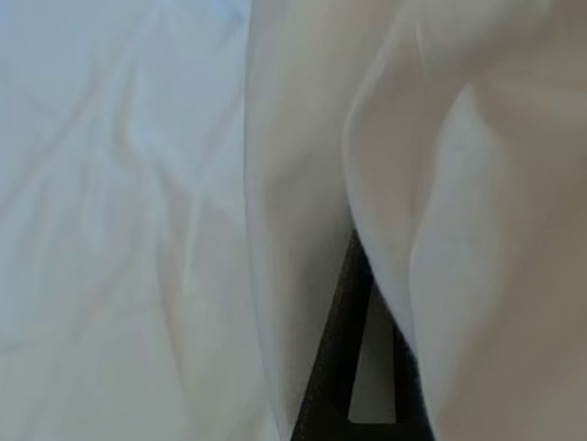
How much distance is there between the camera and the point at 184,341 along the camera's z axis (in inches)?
13.18

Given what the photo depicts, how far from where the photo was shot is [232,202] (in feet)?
1.158

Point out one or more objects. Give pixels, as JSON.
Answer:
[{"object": "duvet", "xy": [552, 290]}]

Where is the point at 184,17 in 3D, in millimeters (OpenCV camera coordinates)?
(-58, -109, 418)

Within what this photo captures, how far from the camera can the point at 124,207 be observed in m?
0.385

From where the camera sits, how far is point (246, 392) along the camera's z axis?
0.311 m

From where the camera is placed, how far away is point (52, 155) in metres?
0.428

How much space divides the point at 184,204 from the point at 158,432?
0.343 ft

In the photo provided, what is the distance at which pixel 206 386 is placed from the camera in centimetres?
32.1

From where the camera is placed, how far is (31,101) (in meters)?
0.456

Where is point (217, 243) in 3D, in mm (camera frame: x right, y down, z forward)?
(-33, 10, 348)

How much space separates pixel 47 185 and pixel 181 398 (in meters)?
0.156

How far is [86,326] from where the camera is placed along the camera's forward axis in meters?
0.366
